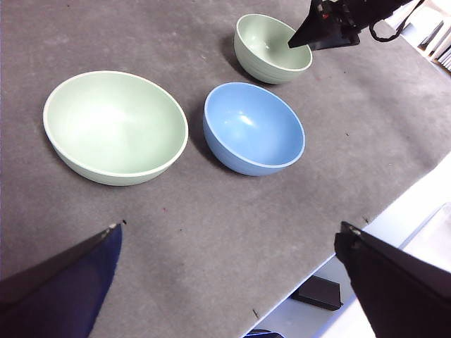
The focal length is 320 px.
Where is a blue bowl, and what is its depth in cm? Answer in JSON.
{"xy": [254, 134], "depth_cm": 45.2}
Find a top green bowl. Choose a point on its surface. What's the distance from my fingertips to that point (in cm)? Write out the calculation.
Where the fingertips would meet: pixel (230, 234), depth ~ 13.3 cm
Top green bowl: pixel (254, 36), depth ~ 56.6 cm
Ahead = object depth - fingertip depth = 56.6 - 13.3 = 43.3 cm
Right of the fingertips ~ 4.3 cm
Down from the fingertips ~ -26.1 cm
Total distance = sqrt(ahead**2 + right**2 + down**2) = sqrt(43.3**2 + 4.3**2 + (-26.1)**2) = 50.7 cm
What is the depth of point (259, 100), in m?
0.456
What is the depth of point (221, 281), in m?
0.325
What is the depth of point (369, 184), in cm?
49.7
